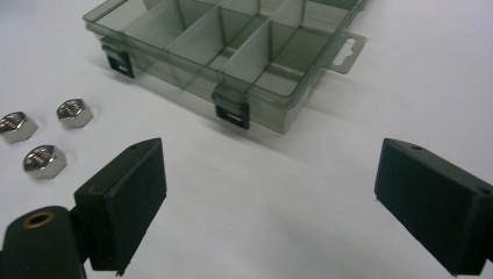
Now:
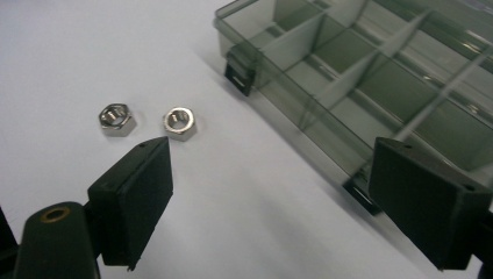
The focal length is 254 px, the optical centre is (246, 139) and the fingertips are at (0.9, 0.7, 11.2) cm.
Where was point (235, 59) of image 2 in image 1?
[108, 48]
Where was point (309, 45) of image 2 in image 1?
[179, 23]
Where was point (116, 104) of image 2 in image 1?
[12, 113]
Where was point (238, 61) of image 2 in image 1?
[110, 48]
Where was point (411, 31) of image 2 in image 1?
out of view
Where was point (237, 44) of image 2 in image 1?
[106, 35]
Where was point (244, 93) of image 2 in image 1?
[130, 76]
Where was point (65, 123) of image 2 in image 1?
out of view
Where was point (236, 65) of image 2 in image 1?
[111, 53]
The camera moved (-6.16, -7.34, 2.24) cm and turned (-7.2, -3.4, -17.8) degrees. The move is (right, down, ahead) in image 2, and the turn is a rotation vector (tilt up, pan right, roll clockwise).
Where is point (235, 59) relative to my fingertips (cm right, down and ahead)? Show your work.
In image 1: (108, 48)
Lens distortion: small
Without the rotation = (108, 48) rotated by (7.2, 3.4, 17.8) degrees = (159, -24)
Shift in y = -24 - 59 = -83 px
Pixels from centre = -24 - 139 = -163 px
Depth = (focal length · move down - pixels from centre · move ahead) / shift = (254 · (-7.34) - (-163) · 2.24) / (-83) = (-1864.36 - (-365.12)) / (-83) = -1499.24 / (-83) = 18.1 cm
Right of the camera = (x - centre x) · depth / focal length = (235 - 246) · 18.1 / 254 = -0.8 cm
Down from the camera = (y - centre y) · depth / focal length = (59 - 139) · 18.1 / 254 = -5.7 cm
Offset = (right, down, depth) - fingertips = (-0.8, -5.7, 18.1) - (0.9, 0.7, 11.2) = (-1.7, -6.4, 6.9) cm
Between the fingers? no
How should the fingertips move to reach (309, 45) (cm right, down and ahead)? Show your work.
In image 1: (179, 23)
Lens distortion: small
Without the rotation = (179, 23) rotated by (7.2, 3.4, 17.8) degrees = (236, -30)
Shift in y = -30 - 45 = -75 px
Pixels from centre = -30 - 139 = -169 px
Depth = (focal length · move down - pixels from centre · move ahead) / shift = (254 · (-7.34) - (-169) · 2.24) / (-75) = (-1864.36 - (-378.56)) / (-75) = -1485.8 / (-75) = 19.8 cm
Right of the camera = (x - centre x) · depth / focal length = (309 - 246) · 19.8 / 254 = 4.9 cm
Down from the camera = (y - centre y) · depth / focal length = (45 - 139) · 19.8 / 254 = -7.3 cm
Offset = (right, down, depth) - fingertips = (4.9, -7.3, 19.8) - (0.9, 0.7, 11.2) = (4.0, -8.0, 8.6) cm
Between the fingers? no
